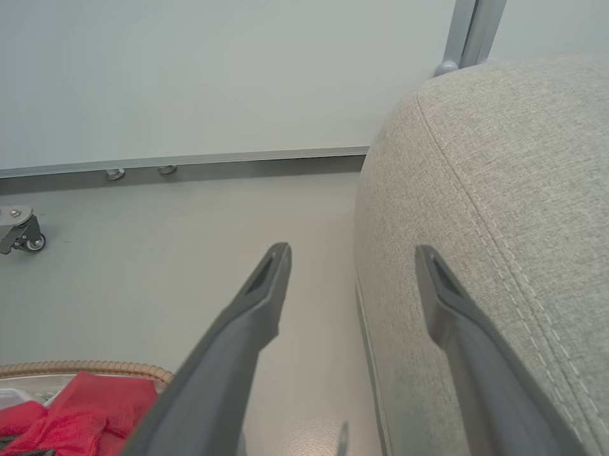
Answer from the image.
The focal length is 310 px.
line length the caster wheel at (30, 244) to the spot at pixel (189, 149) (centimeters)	33
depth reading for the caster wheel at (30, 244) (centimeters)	59
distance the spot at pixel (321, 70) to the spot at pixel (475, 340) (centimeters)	53
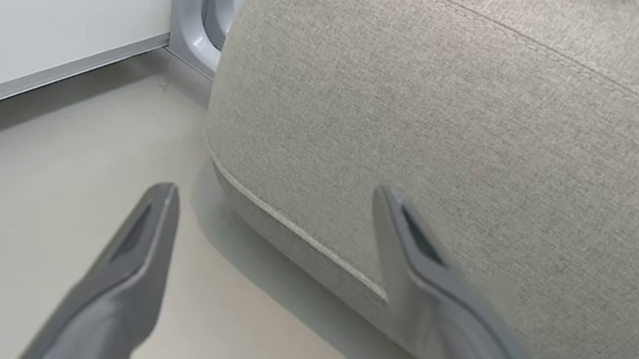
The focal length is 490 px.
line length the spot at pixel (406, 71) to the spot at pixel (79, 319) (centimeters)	28
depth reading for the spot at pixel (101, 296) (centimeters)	7
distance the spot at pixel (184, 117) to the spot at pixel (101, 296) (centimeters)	61
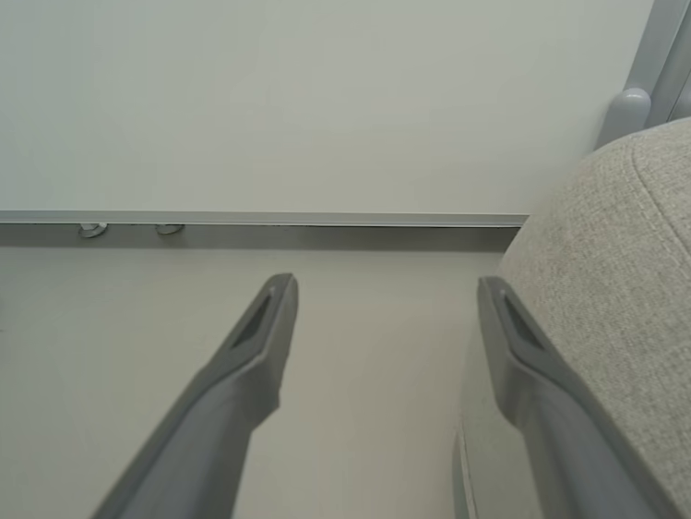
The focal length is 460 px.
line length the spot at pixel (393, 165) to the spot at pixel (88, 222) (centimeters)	41
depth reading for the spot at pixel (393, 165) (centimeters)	51
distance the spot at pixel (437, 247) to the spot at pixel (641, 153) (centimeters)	44
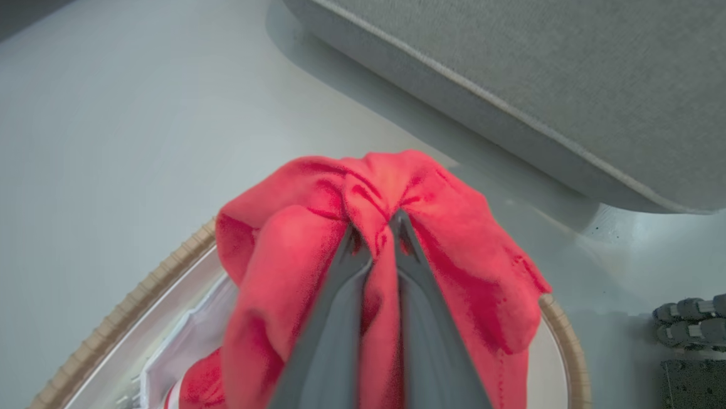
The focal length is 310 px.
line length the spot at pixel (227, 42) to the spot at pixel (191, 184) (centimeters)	22
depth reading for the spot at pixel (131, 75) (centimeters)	37
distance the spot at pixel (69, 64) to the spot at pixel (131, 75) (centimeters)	8
